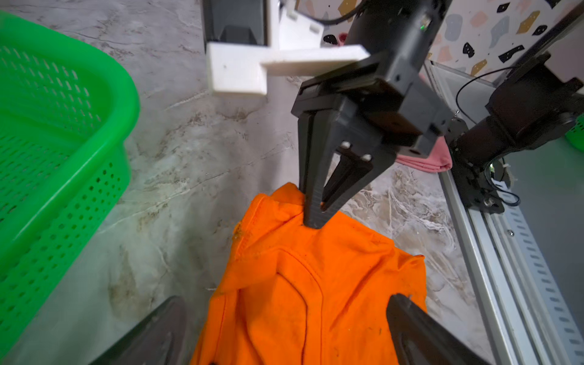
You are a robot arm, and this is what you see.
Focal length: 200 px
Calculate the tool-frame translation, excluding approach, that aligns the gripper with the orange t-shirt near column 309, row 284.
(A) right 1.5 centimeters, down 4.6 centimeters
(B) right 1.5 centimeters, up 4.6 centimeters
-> A
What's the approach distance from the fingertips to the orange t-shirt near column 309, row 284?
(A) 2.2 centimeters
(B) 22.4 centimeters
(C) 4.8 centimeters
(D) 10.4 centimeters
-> C
